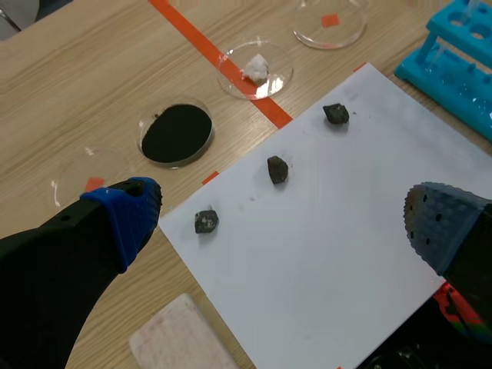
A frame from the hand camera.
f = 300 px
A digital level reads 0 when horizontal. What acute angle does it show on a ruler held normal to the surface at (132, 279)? 90°
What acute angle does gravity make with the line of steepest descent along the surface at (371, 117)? 89°
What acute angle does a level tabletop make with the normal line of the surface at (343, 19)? 89°
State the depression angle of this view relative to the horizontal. 66°
